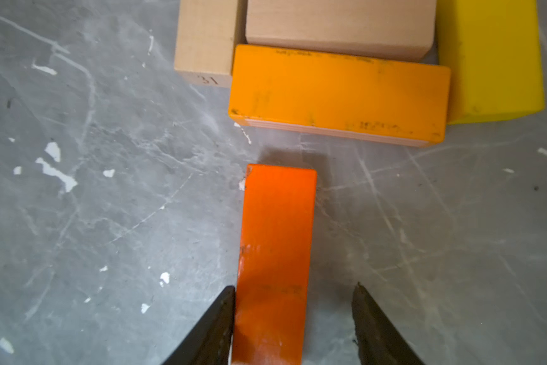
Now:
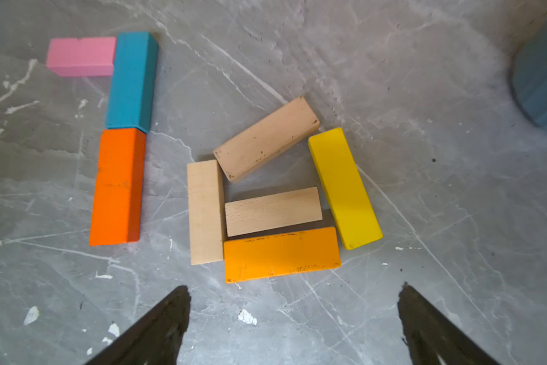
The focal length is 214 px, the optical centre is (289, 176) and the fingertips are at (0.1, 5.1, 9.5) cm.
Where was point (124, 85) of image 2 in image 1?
out of view
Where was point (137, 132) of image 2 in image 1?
out of view
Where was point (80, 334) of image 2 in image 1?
[5, 144]
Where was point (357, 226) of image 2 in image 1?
[498, 76]
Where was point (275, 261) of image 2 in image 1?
[323, 101]
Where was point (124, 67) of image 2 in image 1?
out of view
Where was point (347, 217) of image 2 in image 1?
[484, 56]
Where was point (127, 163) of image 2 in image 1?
out of view
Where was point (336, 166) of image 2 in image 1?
out of view
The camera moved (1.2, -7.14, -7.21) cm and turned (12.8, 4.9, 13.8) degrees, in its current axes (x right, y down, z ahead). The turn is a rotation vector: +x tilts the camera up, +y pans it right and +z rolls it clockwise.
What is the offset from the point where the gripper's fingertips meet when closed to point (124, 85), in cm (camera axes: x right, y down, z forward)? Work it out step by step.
Same point in image 1: out of view, so can't triangulate
Depth by eye ≈ 19.5 cm
Right of the camera ≈ -15.1 cm
Down from the camera ≈ -7.8 cm
From the fingertips = (right, down, depth) - fingertips = (-15.1, -7.8, 19.5) - (0.1, 5.1, 9.5) = (-15.2, -12.9, 10.0) cm
Would closing now pinch that exact spot? no
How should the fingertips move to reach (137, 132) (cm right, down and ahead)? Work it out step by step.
Same point in image 1: out of view, so can't triangulate
Depth by eye ≈ 18.8 cm
Right of the camera ≈ -13.5 cm
Down from the camera ≈ -3.7 cm
From the fingertips = (right, down, depth) - fingertips = (-13.5, -3.7, 18.8) - (0.1, 5.1, 9.5) = (-13.6, -8.8, 9.3) cm
Would closing now pinch that exact spot? no
